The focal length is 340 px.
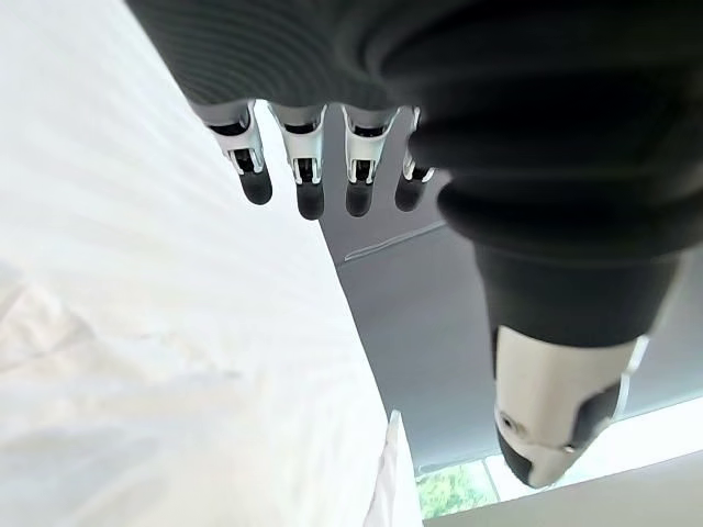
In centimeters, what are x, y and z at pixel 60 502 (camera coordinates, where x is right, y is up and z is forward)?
(-8.7, -6.4, 10.0)

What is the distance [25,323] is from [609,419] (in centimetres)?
17.6

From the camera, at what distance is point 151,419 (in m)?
0.146

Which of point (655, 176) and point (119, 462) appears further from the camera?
point (119, 462)

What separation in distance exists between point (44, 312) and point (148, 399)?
54mm

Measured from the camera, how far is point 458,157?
0.204ft

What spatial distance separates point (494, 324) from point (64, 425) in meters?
0.135

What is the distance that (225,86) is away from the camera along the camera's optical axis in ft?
0.255

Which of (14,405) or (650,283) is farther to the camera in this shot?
(14,405)

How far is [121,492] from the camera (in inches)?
4.72

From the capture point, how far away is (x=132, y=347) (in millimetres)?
147

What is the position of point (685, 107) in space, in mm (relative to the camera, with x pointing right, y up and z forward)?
(42, 23, 44)

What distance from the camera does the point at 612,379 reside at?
8.3 cm

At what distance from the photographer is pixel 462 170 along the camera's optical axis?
64 millimetres

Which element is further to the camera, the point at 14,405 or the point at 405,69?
the point at 14,405

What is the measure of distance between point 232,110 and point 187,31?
4.0 centimetres

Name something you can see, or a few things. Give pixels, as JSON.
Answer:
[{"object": "grey curtain", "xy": [439, 331]}]

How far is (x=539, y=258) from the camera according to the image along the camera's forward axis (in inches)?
2.53
